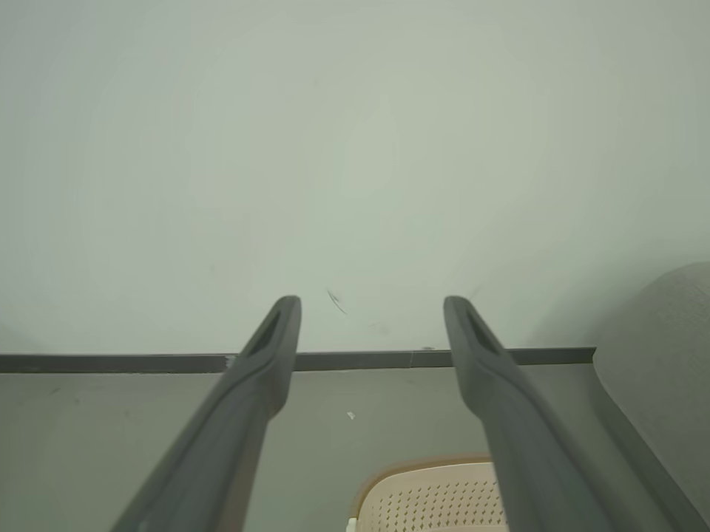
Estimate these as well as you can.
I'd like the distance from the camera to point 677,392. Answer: 0.439 m.
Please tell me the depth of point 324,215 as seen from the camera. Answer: 0.537 m.
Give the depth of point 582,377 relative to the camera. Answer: 0.726 m.
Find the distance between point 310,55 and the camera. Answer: 0.414 m.
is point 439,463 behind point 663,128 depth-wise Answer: No.
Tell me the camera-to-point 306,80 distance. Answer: 0.429 m.
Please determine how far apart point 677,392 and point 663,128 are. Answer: 0.371 m.
